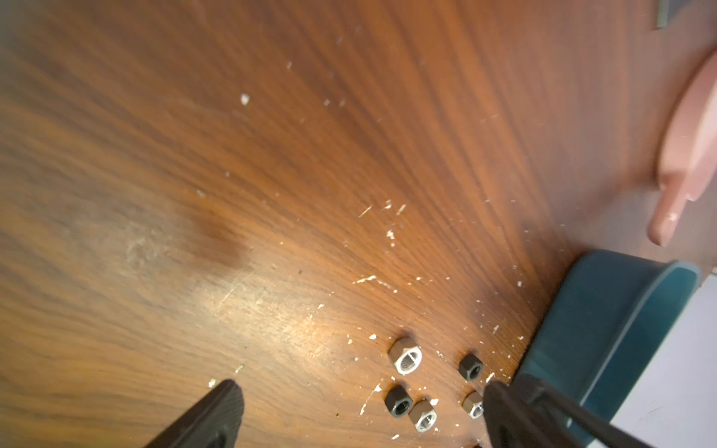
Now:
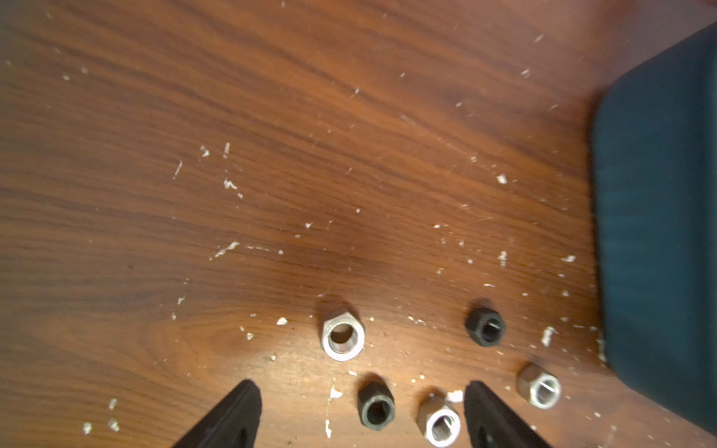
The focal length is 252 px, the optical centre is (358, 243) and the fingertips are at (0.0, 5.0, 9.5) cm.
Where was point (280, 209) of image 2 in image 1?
[409, 262]
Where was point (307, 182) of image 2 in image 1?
[432, 249]
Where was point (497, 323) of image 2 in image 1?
[479, 369]
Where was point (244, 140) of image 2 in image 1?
[413, 207]
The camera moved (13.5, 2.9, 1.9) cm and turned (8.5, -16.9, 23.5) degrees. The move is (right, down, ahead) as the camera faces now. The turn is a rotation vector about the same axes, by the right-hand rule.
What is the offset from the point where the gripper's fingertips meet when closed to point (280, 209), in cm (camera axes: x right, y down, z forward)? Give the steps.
Same point in image 1: (409, 262)
Lens distortion: small
Without the rotation = (409, 262) rotated by (-8.5, 16.9, -23.5) degrees = (506, 262)
Parallax in x = 506 - 280 = 226 px
Pixels from centre = 506 - 358 = 148 px
Depth = (focal length * move right - pixels from centre * move ahead) / parallax = (252 * 13.5 - 148 * 1.9) / 226 = (3402 - 281.2) / 226 = 3120.8 / 226 = 13.8 cm
Right of the camera ~ -4.3 cm
Down from the camera ~ -1.7 cm
Offset = (right, down, depth) - fingertips = (-4.3, -1.7, 13.8) - (0.0, 5.0, 9.5) = (-4.3, -6.7, 4.3) cm
Between the fingers? no
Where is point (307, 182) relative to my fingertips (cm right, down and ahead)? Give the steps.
Same point in image 1: (432, 249)
Lens distortion: small
Without the rotation = (432, 249) rotated by (-8.5, 16.9, -23.5) degrees = (526, 238)
Parallax in x = 526 - 307 = 219 px
Pixels from centre = 526 - 358 = 168 px
Depth = (focal length * move right - pixels from centre * move ahead) / parallax = (252 * 13.5 - 168 * 1.9) / 219 = (3402 - 319.2) / 219 = 3082.8 / 219 = 14.1 cm
Right of the camera ~ -2.9 cm
Down from the camera ~ -3.2 cm
Offset = (right, down, depth) - fingertips = (-2.9, -3.2, 14.1) - (0.0, 5.0, 9.5) = (-2.9, -8.2, 4.6) cm
Between the fingers? no
